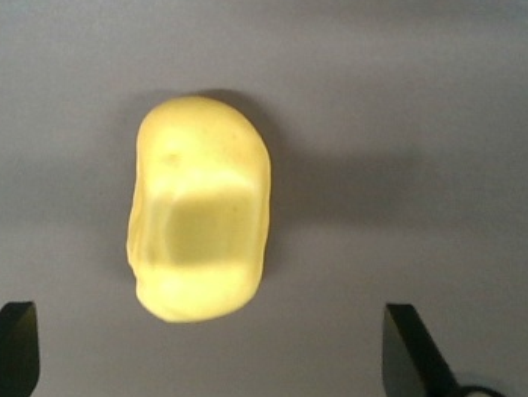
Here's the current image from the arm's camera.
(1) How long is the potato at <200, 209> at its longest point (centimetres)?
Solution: 8.8
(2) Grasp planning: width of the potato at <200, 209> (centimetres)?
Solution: 5.4
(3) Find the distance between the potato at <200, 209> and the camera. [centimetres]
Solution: 21.9
